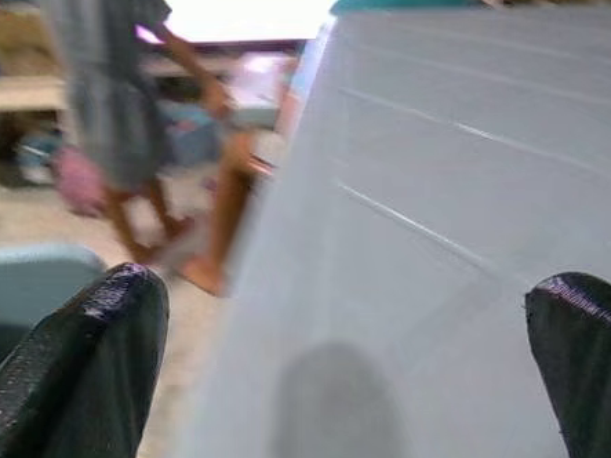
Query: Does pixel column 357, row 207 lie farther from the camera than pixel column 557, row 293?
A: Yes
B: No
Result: A: Yes
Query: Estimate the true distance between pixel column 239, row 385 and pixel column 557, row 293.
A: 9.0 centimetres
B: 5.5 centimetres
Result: A: 9.0 centimetres
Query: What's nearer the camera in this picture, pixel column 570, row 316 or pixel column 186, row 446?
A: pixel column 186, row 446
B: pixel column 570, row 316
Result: B: pixel column 570, row 316
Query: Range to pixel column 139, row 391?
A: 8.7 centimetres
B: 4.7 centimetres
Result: A: 8.7 centimetres
